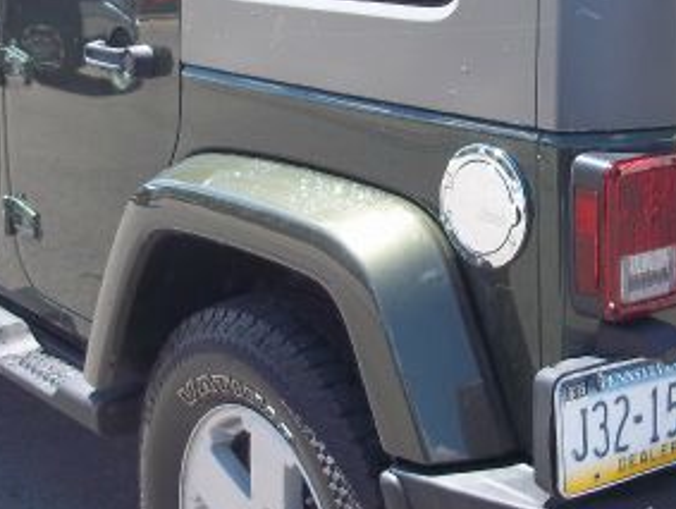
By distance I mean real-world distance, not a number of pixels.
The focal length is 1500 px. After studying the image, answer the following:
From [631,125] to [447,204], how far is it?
1.04 ft

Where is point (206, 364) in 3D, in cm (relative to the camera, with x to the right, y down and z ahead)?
(-23, 19, 270)

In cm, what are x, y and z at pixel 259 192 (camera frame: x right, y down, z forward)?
(-13, -10, 253)

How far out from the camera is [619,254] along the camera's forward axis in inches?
82.3

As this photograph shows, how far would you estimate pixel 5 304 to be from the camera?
400cm

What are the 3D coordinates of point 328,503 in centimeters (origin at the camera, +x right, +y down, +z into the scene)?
(-1, 40, 244)

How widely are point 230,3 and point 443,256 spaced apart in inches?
29.2

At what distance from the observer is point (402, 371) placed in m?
2.23

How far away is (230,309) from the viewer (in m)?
2.69

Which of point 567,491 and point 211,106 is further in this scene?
point 211,106

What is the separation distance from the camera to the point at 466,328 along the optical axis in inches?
89.1

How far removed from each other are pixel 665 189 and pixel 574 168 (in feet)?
0.45

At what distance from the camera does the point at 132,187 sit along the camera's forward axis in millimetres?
3116

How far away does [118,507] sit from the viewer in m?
4.05

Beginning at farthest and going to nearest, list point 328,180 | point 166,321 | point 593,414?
point 166,321 → point 328,180 → point 593,414

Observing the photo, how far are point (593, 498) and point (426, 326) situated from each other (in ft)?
1.14

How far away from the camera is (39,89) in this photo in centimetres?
342

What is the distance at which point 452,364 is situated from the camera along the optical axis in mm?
2232

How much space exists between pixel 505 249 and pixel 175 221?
2.43ft

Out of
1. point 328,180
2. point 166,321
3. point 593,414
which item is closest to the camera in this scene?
point 593,414

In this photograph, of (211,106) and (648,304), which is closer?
(648,304)

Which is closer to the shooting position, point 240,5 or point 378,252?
point 378,252

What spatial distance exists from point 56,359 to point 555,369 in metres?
1.72
